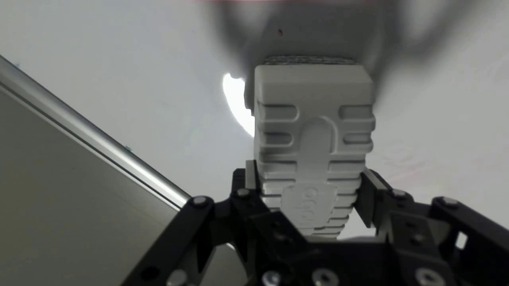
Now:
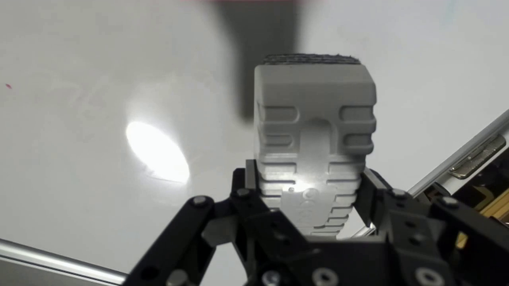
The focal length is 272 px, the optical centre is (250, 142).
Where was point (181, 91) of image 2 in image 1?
[473, 88]
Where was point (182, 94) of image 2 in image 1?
[472, 92]
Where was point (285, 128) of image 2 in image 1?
moved
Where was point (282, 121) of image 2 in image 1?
moved
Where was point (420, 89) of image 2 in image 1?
out of view
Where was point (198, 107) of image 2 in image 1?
[479, 113]
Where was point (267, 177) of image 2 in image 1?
moved
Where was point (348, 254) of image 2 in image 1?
on the gripper
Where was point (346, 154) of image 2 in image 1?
moved
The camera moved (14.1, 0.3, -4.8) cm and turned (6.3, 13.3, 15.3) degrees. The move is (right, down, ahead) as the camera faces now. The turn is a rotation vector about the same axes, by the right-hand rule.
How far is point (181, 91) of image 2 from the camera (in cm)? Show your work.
Same point in image 1: (473, 88)
Lens distortion: small
Without the rotation = (473, 88) rotated by (-6.3, -13.3, -15.3) degrees = (366, 83)
Disparity in x = 366 − 181 = 185 px
Pixels from centre = 366 − 250 = 116 px
Depth = (focal length × move right − pixels from centre × move ahead) / disparity = (272 × 14.1 − 116 × (-4.8)) / 185 = (3835.2 − (-556.8)) / 185 = 4392 / 185 = 23.7 cm
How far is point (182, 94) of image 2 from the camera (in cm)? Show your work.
Same point in image 1: (472, 92)
Lens distortion: small
Without the rotation = (472, 92) rotated by (-6.3, -13.3, -15.3) degrees = (366, 86)
Disparity in x = 366 − 182 = 184 px
Pixels from centre = 366 − 250 = 116 px
Depth = (focal length × move right − pixels from centre × move ahead) / disparity = (272 × 14.1 − 116 × (-4.8)) / 184 = (3835.2 − (-556.8)) / 184 = 4392 / 184 = 23.9 cm
